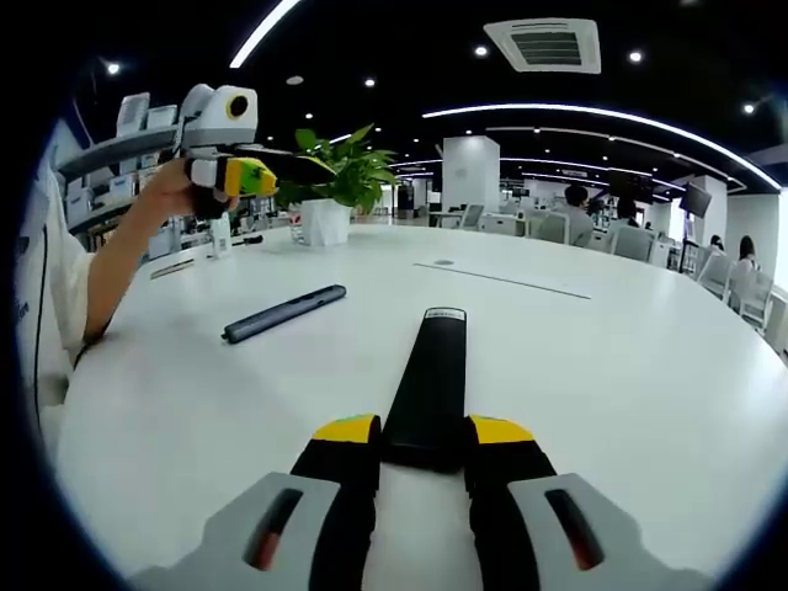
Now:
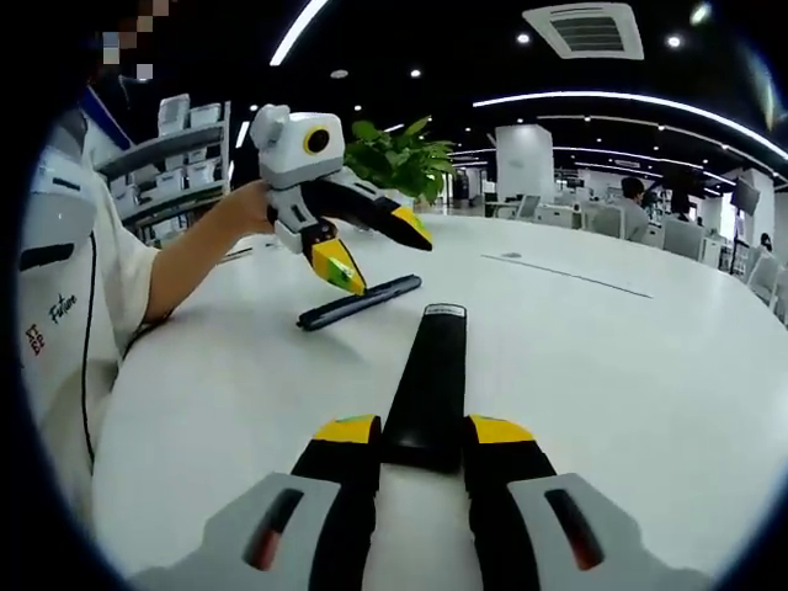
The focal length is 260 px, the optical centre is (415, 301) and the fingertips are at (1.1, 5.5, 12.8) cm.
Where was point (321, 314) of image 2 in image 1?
[248, 325]
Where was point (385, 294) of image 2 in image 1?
[309, 305]
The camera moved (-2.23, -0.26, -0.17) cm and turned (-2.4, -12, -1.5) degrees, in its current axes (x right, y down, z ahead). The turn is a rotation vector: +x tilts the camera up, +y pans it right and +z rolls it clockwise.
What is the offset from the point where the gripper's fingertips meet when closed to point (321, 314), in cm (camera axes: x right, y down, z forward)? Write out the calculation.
Same point in image 1: (248, 325)
Lens distortion: too large to triangulate
Estimated depth ≈ 23.0 cm
Right of the camera ≈ -8.7 cm
Down from the camera ≈ 1.2 cm
Offset = (right, down, depth) − fingertips = (-8.7, 1.2, 23.0) − (1.1, 5.5, 12.8) = (-9.8, -4.3, 10.2) cm
Would the fingertips close on that exact spot? no
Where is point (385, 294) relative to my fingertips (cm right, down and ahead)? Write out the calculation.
Same point in image 1: (309, 305)
Lens distortion: too large to triangulate
Estimated depth ≈ 27.6 cm
Right of the camera = (x − centre x) × depth ÷ focal length = (385 − 415) × 27.6 ÷ 260 = -3.2 cm
Down from the camera = (y − centre y) × depth ÷ focal length = (294 − 301) × 27.6 ÷ 260 = -0.7 cm
Offset = (right, down, depth) − fingertips = (-3.2, -0.7, 27.6) − (1.1, 5.5, 12.8) = (-4.3, -6.2, 14.8) cm
Would the fingertips close on that exact spot? no
